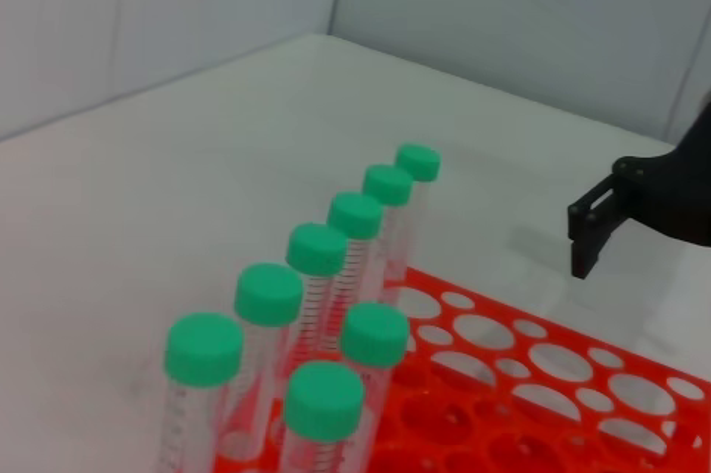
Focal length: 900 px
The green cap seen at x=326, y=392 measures 20 millimeters across.
